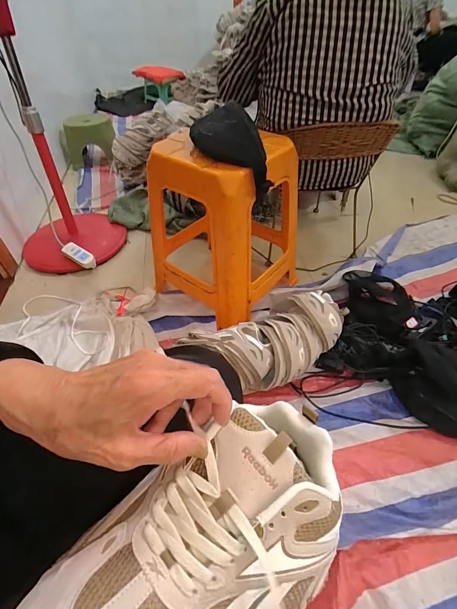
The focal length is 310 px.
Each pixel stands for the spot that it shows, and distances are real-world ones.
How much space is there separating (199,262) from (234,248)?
52.1 cm

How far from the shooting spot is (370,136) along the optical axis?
2.854 feet

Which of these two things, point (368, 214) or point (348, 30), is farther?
point (368, 214)

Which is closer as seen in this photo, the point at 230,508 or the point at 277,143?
the point at 230,508

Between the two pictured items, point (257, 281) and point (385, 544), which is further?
point (257, 281)

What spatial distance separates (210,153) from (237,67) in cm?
43.4

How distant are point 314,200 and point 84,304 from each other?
1.075 m

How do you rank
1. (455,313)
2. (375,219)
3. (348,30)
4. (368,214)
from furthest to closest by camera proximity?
1. (375,219)
2. (368,214)
3. (455,313)
4. (348,30)

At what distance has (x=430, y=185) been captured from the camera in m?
1.664

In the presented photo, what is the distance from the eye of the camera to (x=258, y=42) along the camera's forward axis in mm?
795

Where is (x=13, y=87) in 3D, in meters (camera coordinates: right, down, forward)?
(-0.638, -0.644, 0.918)

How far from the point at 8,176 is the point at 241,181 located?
1.018 meters

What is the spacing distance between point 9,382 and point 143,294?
2.589ft

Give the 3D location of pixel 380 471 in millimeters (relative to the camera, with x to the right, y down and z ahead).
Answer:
(326, 357, 674)

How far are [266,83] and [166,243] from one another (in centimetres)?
56.3

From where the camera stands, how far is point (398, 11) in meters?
0.728

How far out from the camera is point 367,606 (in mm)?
517

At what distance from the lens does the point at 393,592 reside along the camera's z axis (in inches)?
20.92

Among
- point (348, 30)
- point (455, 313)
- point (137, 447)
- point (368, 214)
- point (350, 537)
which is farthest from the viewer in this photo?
point (368, 214)

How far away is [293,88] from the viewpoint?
76.8 cm

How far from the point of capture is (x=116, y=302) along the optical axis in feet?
3.330

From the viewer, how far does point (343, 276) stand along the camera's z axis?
983mm

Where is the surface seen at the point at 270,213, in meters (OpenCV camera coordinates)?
(0.186, -0.405, 1.380)
